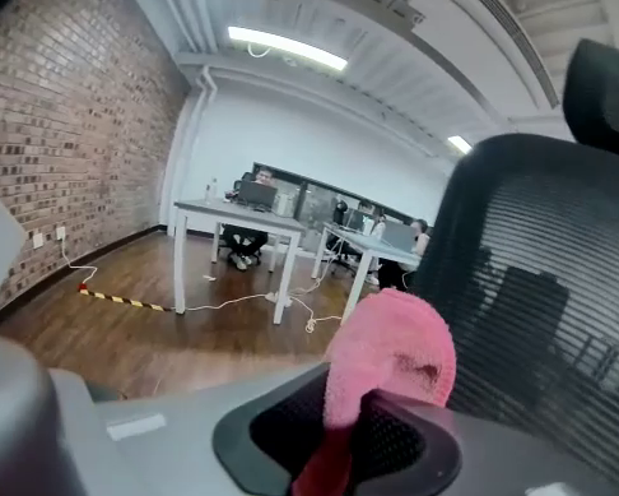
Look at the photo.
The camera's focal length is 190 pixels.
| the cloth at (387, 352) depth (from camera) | 7.9 centimetres. |
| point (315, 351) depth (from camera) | 116.3 centimetres. |
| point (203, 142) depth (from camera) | 268.0 centimetres. |
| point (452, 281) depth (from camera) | 10.2 centimetres. |
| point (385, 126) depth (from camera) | 263.9 centimetres. |
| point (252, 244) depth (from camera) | 235.7 centimetres. |
